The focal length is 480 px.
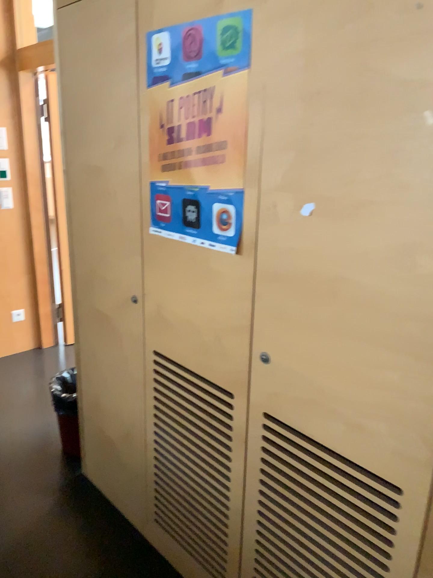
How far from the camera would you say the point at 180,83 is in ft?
4.44

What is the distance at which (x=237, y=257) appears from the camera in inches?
51.8

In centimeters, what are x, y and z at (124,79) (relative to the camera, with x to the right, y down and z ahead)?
(-30, -66, 156)

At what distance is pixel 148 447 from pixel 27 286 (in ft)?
7.24

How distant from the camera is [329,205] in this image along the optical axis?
3.50ft

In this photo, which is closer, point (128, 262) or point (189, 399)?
point (189, 399)

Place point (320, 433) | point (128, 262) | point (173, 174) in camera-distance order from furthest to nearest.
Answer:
point (128, 262) > point (173, 174) > point (320, 433)

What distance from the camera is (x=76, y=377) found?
2256 mm

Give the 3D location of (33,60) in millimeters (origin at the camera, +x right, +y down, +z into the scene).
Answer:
(-1188, -1447, 3139)

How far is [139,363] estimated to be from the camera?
1.80 m

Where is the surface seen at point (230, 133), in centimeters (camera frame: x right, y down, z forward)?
(4, -39, 125)

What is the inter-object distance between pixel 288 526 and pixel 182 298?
2.40ft

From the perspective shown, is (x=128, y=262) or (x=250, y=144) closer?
(x=250, y=144)

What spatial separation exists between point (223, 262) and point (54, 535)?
1459mm

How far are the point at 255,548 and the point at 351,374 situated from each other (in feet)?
2.49

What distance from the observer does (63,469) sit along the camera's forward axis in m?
2.39

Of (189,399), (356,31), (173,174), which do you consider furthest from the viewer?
(189,399)

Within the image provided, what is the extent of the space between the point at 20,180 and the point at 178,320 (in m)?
2.43

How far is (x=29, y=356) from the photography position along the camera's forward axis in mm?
3641

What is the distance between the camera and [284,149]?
1.13 meters

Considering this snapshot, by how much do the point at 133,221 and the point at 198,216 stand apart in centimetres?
34

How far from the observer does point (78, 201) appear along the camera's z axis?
1.93 m

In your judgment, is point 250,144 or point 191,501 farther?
point 191,501
